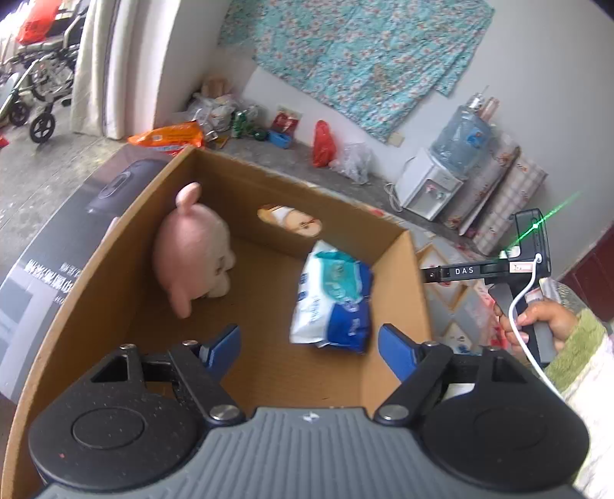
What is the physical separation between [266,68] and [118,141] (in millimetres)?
876

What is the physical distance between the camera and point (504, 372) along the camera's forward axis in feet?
0.243

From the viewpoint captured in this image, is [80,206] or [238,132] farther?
[238,132]

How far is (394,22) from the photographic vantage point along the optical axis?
107.3 cm

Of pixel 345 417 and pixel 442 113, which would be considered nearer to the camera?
pixel 345 417

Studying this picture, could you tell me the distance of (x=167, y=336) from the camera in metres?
0.251

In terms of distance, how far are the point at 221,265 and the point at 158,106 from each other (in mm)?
1199

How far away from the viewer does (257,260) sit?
355 millimetres

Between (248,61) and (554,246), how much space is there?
2.751 m

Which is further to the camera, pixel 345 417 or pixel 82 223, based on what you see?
pixel 82 223

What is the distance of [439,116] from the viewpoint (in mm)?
1440

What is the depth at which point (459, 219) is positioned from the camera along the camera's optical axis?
1.754 m

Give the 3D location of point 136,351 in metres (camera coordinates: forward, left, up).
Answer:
(0.083, 0.060, -0.031)

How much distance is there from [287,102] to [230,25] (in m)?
0.593

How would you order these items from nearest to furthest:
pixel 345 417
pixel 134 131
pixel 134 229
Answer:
pixel 345 417, pixel 134 229, pixel 134 131

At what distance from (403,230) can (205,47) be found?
1.453 m

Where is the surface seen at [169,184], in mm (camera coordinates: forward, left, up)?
(244, 133, 74)

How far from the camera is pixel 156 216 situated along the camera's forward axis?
0.235m

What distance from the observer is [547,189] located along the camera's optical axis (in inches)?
60.55

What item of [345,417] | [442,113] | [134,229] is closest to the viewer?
[345,417]

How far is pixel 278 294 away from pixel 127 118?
1.281 meters

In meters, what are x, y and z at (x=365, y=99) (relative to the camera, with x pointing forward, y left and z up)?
(1.430, -0.318, 0.928)

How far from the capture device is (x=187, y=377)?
7.4 cm
